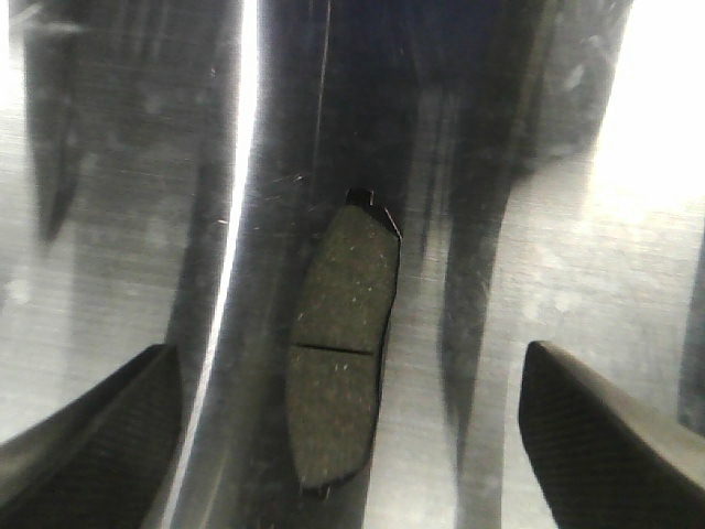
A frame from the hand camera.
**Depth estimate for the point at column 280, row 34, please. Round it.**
23 cm

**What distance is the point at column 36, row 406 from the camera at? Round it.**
23 cm

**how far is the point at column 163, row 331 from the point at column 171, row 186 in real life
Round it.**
6 cm

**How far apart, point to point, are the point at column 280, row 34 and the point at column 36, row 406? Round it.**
19 cm

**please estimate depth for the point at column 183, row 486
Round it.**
22 cm

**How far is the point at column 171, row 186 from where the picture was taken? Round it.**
23 cm

